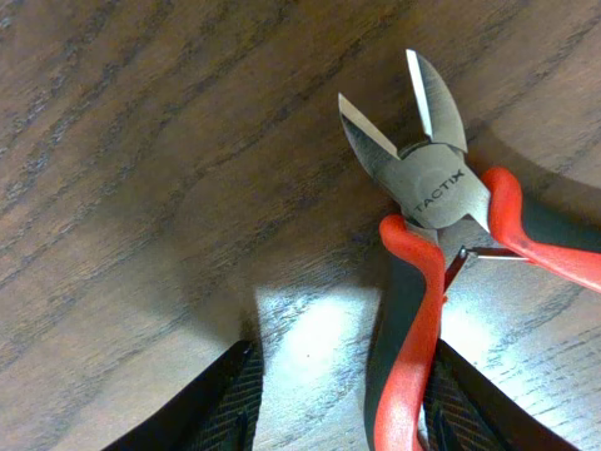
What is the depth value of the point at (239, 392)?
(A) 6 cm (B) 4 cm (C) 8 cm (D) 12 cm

(C) 8 cm

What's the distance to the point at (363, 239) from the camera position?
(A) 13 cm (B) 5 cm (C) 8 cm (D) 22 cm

(C) 8 cm

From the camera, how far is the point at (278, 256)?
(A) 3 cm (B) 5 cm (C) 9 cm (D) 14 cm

(C) 9 cm

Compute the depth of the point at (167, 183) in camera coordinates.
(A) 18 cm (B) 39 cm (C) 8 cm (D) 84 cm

(C) 8 cm

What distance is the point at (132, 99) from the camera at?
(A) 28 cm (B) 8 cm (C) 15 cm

(B) 8 cm

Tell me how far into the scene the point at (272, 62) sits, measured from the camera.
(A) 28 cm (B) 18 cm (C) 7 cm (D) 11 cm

(C) 7 cm

